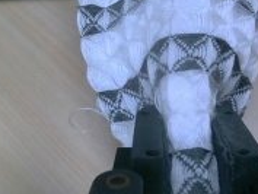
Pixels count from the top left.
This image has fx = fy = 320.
### Please tell me whether the point at <84, 120> or the cloth @ <175, 31> is farther from the camera.
the point at <84, 120>

### Checking: how far is the point at <57, 123> from the point at <143, 129>? Spell it out.
three inches

### Which is the closer of the two, the point at <57, 123> or the point at <226, 127>?
the point at <226, 127>

### how far away is the point at <188, 183> from the camera in this shot
Spell it out.
three inches

